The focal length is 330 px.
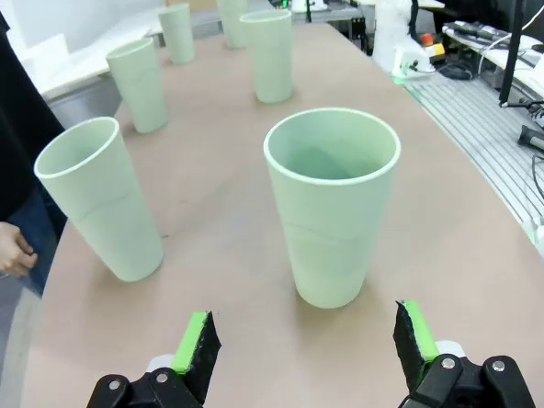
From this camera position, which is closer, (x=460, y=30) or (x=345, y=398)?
(x=345, y=398)

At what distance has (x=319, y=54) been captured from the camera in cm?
77.5

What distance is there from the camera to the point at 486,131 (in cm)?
72.2

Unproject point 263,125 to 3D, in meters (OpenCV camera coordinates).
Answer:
(-0.015, -0.131, 0.546)

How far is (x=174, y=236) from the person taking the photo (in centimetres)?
38.7

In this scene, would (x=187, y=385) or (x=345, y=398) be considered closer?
(x=187, y=385)

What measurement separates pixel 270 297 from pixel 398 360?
5.31 inches

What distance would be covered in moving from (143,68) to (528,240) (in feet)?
2.029

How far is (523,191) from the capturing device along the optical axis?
55.9 centimetres

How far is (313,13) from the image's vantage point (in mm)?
1849

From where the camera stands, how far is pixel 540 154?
0.637m

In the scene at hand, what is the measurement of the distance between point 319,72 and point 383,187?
1.889ft

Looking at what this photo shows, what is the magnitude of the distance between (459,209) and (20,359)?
6.114 feet

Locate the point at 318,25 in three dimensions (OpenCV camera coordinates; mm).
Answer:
(151, -599, 999)

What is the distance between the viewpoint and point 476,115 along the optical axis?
78.4 cm

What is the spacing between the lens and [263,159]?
47.5cm

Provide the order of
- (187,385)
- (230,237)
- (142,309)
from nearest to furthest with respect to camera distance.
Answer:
(187,385) < (142,309) < (230,237)

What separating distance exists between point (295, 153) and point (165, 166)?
30.6 centimetres

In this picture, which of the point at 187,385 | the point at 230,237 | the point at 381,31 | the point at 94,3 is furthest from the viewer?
the point at 94,3

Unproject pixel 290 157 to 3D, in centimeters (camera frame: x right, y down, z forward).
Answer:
(1.4, -3.5, 24.9)

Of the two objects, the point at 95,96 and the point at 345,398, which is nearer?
the point at 345,398

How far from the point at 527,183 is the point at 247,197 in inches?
23.98

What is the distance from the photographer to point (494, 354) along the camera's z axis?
0.233 meters
